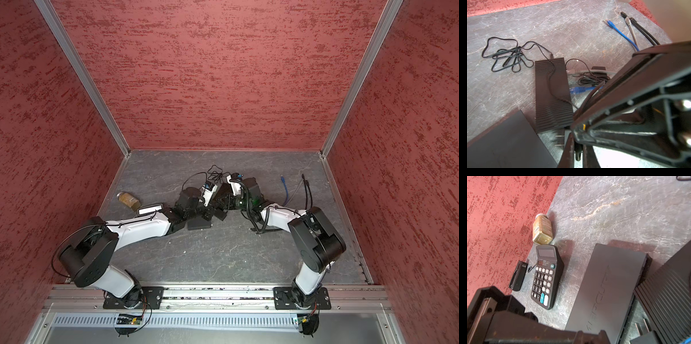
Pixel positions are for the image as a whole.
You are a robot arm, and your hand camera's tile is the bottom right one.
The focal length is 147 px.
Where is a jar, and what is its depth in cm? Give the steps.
Position in the image: (543, 229)
Edges: (532, 229), (552, 229)
Apparent span = 552 − 532 = 20 px
True span ≈ 6.0 cm
Depth = focal length × true span / apparent span = 147 × 6.0 / 20 = 44.1 cm
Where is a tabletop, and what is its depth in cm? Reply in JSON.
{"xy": [619, 186], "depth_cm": 31.0}
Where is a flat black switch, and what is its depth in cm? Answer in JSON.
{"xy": [606, 288], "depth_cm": 22.1}
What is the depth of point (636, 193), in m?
0.27
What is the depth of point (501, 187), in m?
0.54
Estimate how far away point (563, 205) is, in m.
0.49
